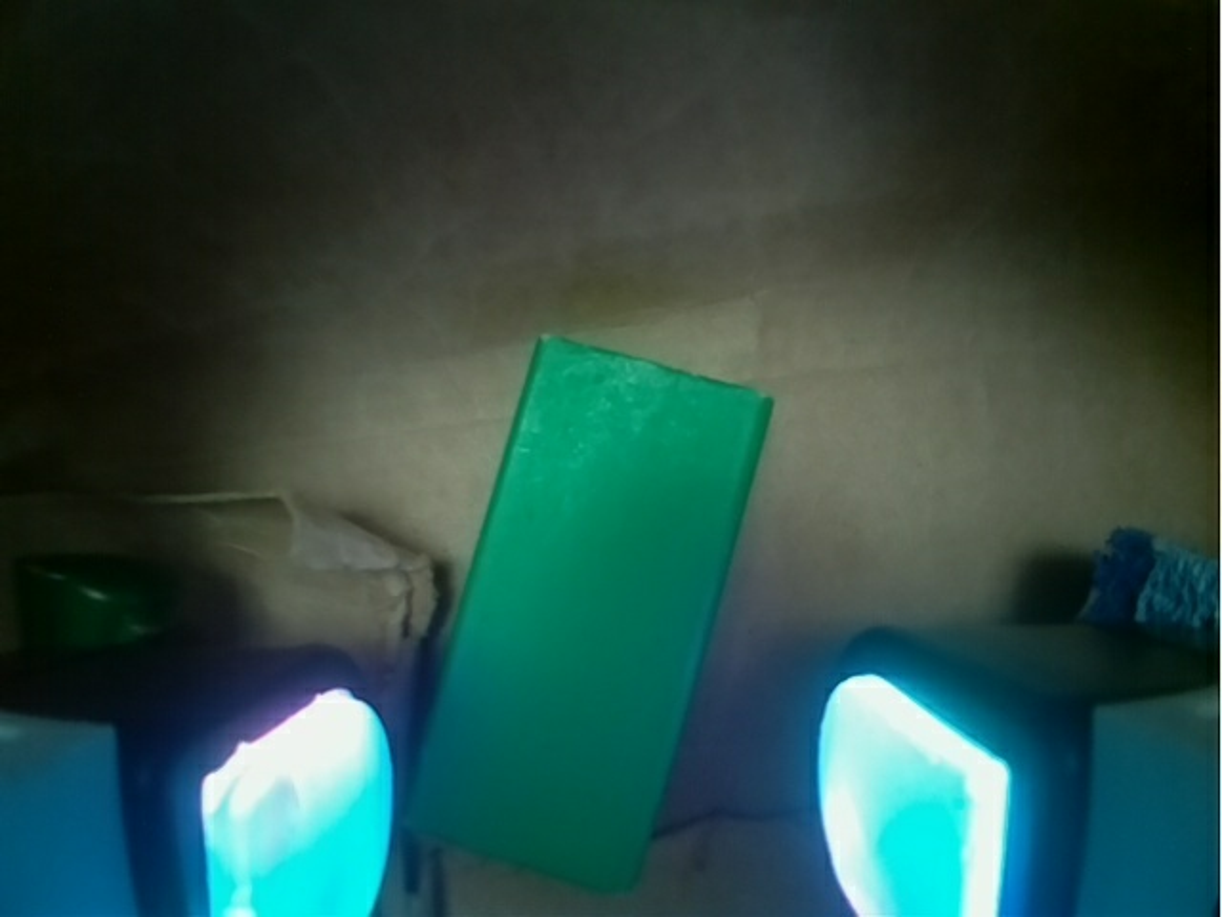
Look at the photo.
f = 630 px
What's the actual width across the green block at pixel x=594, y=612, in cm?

Around 2.7 cm.

